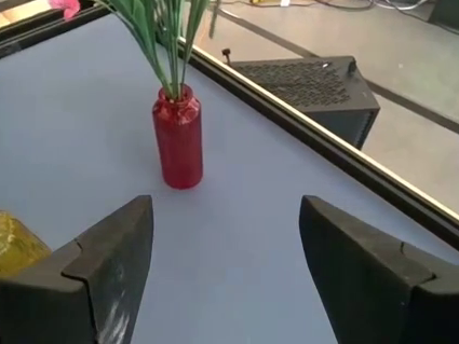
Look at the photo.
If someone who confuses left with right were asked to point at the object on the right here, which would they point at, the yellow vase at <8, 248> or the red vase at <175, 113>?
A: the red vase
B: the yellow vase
B
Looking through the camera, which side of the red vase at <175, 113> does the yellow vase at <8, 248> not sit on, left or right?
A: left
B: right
B
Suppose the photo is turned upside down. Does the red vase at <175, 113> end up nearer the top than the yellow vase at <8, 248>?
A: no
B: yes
A
